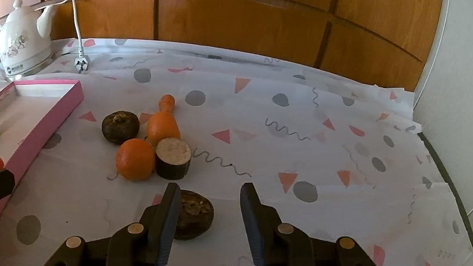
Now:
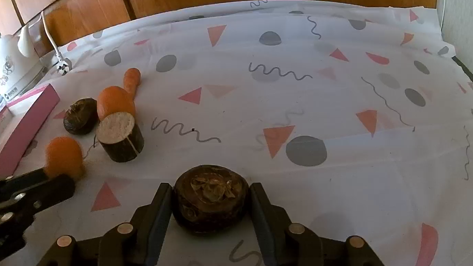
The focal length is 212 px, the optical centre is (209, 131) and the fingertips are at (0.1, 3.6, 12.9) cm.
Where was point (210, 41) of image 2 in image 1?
[235, 89]
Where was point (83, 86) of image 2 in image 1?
[112, 93]
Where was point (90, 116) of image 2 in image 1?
[134, 130]
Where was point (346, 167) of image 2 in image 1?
[329, 205]
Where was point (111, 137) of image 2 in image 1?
[172, 158]
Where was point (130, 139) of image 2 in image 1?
[187, 163]
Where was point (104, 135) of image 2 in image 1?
[165, 155]
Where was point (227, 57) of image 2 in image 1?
[248, 107]
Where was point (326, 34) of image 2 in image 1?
[322, 105]
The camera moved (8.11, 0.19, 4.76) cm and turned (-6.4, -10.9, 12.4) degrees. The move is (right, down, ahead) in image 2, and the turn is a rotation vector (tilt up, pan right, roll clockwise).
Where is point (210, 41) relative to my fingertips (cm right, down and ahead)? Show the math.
Match in image 1: (235, 89)
Lens distortion: small
Corrected for the turn = (235, 89) rotated by (6.4, 10.9, -12.4) degrees = (265, 52)
Disparity in x = 265 - 210 = 55 px
Pixels from centre = 265 - 209 = 56 px
Depth = (focal length * move right - pixels from centre * move ahead) / disparity = (212 * 8.11 - 56 * 4.76) / 55 = (1719.32 - 266.56) / 55 = 1452.76 / 55 = 26.4 cm
Right of the camera ≈ 0.2 cm
Down from the camera ≈ -12.1 cm
From the fingertips = (right, down, depth) - fingertips = (0.2, -12.1, 26.4) - (0.1, 3.6, 12.9) = (0.1, -15.7, 13.5) cm
Between the fingers? no
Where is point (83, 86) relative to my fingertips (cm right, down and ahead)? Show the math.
Match in image 1: (112, 93)
Lens distortion: too large to triangulate
Depth by eye ≈ 27.0 cm
Right of the camera ≈ -18.8 cm
Down from the camera ≈ -6.8 cm
From the fingertips = (right, down, depth) - fingertips = (-18.8, -6.8, 27.0) - (0.1, 3.6, 12.9) = (-18.9, -10.4, 14.1) cm
Between the fingers? no
